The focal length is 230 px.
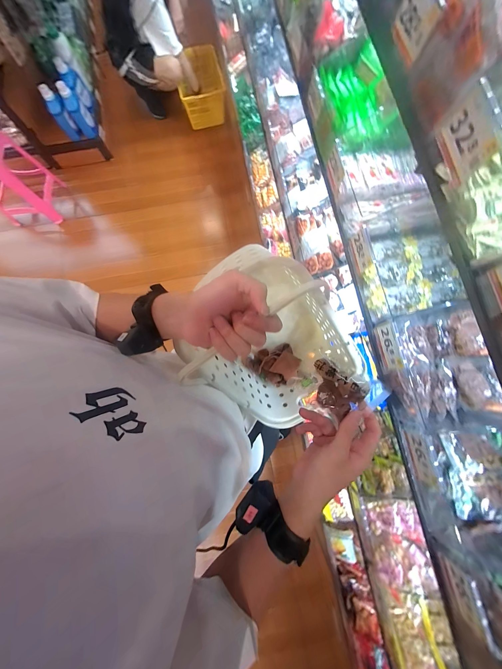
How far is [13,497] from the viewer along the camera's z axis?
0.140 metres

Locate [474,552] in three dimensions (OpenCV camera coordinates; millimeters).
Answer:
(424, 412, 430)

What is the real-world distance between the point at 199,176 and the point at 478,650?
243.2 centimetres

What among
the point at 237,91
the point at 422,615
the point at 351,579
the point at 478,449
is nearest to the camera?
the point at 478,449

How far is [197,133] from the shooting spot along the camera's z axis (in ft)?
6.315

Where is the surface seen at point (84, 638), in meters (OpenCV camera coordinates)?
(-0.099, 0.180, 0.135)

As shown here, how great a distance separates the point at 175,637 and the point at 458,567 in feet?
1.668

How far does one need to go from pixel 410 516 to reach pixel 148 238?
205.0cm

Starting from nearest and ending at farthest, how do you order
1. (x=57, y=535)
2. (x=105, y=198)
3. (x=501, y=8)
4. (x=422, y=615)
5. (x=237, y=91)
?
1. (x=57, y=535)
2. (x=501, y=8)
3. (x=422, y=615)
4. (x=237, y=91)
5. (x=105, y=198)

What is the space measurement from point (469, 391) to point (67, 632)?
0.594m

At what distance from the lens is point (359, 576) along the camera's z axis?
0.780m

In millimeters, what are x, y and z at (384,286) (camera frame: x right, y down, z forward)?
(315, -114, 534)

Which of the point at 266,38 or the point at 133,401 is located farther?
the point at 266,38

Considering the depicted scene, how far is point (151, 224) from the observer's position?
1750 mm

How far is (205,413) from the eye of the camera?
0.347 m

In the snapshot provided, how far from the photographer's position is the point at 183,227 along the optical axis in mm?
1715

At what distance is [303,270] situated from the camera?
1.013ft

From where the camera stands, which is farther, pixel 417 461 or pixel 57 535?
pixel 417 461

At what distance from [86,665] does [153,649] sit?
0.050 meters

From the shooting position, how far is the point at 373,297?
526mm

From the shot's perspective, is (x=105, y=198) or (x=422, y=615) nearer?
(x=422, y=615)

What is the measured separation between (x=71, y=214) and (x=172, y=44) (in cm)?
146.3

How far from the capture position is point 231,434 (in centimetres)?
39.4
